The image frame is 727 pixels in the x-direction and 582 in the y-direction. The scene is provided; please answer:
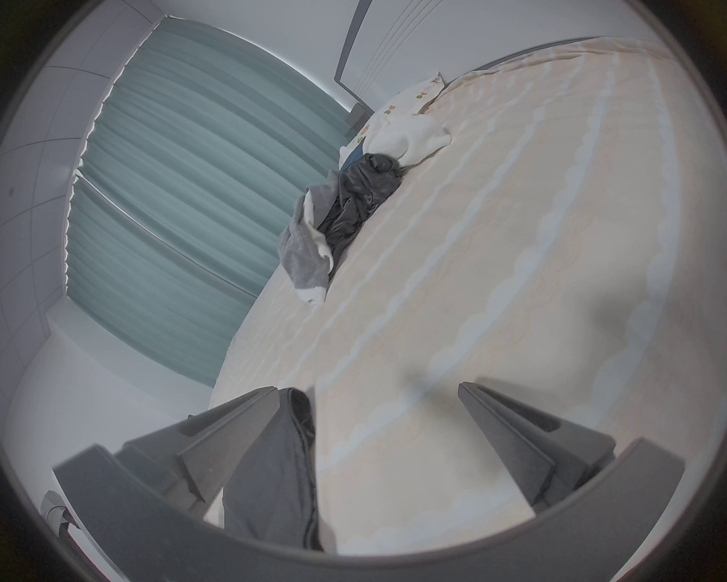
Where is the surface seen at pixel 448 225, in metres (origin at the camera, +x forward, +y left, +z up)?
(0.176, -0.083, 0.064)

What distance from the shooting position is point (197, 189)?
1108 millimetres

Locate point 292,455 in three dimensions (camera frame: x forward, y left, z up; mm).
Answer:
(151, 69, -160)

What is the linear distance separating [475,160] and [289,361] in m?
0.389

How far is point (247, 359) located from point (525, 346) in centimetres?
73.0

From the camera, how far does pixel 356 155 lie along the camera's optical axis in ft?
1.140

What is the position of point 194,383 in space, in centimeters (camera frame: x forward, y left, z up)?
(187.9, 215.2, -116.8)

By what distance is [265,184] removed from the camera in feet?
4.159

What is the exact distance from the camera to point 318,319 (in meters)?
0.294

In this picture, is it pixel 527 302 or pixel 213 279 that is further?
pixel 213 279

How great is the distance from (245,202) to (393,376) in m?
1.645

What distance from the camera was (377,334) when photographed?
0.584ft

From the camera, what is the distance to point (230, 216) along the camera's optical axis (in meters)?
1.295

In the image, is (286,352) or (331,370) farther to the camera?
(286,352)

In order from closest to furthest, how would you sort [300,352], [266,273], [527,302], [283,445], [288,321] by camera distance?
[527,302]
[283,445]
[300,352]
[288,321]
[266,273]

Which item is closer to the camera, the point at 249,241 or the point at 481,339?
the point at 481,339

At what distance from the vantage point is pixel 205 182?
3.624ft

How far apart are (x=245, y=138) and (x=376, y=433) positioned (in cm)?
174.0

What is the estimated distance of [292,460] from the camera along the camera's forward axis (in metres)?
0.149

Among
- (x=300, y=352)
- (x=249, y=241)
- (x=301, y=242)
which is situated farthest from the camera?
(x=249, y=241)

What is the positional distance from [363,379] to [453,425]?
8.6cm

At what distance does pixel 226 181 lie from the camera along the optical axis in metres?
1.160

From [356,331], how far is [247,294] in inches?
70.12
